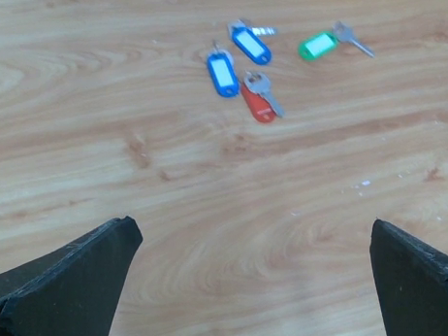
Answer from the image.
Q: Measured only along the gripper's pointing direction, how far away from the fingertips is the green tag?
A: roughly 12.1 in
Q: Horizontal alignment with the green tag requires moving which way, left or right?
A: right
Q: Align with the blue-tagged key at [220, 60]: left or right?
A: left
Q: How much more must the gripper move forward for its fingers to be level with the blue-tagged key at [220, 60]?
A: roughly 10.3 in
